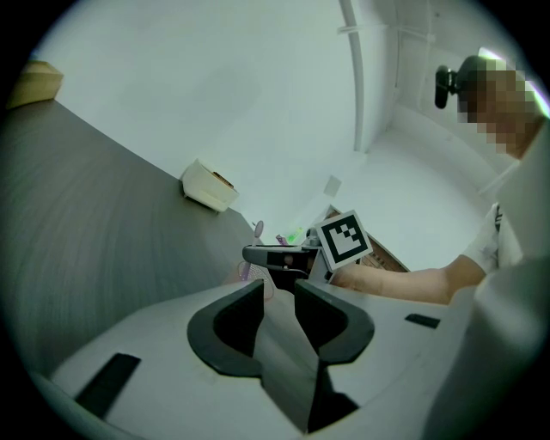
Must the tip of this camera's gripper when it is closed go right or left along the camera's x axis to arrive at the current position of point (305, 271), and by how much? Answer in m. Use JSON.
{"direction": "right", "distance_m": 0.038}

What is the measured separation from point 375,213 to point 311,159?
35.44 inches

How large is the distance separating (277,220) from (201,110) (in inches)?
38.60

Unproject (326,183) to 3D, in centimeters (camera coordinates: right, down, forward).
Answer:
(55.6, -37.2, 131.6)

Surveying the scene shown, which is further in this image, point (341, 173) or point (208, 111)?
point (341, 173)

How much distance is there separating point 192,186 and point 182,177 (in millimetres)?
128

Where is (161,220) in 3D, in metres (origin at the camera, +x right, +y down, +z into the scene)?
(-0.261, 0.006, 0.243)

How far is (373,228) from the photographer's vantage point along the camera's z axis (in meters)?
1.137

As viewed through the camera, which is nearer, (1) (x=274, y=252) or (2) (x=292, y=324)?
(1) (x=274, y=252)

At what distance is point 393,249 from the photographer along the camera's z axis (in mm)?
995

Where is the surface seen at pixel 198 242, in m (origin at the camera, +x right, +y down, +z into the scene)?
(-0.198, 0.064, 0.305)

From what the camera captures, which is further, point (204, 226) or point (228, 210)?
point (228, 210)

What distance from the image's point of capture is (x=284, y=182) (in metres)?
0.907

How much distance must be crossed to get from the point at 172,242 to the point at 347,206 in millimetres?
1481

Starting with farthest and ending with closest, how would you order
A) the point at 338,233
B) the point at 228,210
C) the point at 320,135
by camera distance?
the point at 320,135
the point at 228,210
the point at 338,233

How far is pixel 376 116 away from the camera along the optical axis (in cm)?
94.2

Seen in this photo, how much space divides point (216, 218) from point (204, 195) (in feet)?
0.344

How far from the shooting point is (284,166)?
2.625ft

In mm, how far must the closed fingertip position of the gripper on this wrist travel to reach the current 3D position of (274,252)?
83

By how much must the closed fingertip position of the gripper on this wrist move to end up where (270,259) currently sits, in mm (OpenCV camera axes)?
(-16, 11, 83)

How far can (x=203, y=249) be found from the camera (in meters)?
0.300

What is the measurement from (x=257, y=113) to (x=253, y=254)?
58.7 cm

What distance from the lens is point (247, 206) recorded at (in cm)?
83.8

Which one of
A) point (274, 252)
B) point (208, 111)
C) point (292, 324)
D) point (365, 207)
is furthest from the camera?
point (365, 207)

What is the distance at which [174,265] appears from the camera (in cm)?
19.3

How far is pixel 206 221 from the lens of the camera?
42.0cm

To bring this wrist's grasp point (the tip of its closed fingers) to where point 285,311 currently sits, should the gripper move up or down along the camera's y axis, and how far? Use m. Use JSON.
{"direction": "down", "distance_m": 0.228}
